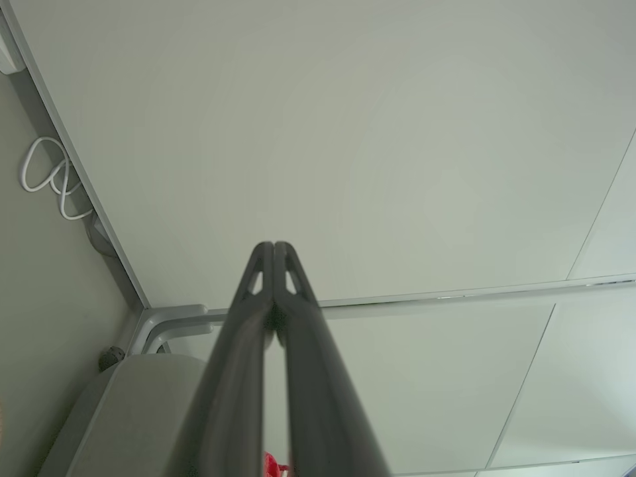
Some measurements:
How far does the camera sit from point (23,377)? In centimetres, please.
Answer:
53.0 centimetres.
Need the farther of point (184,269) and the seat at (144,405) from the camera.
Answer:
Point (184,269).
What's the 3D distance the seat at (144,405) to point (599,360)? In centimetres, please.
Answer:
133.4 centimetres.
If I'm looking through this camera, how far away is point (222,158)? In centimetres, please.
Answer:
66.0 centimetres.
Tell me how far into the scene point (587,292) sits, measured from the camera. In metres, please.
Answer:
0.921 metres.
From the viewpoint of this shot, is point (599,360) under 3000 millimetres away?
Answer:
Yes.
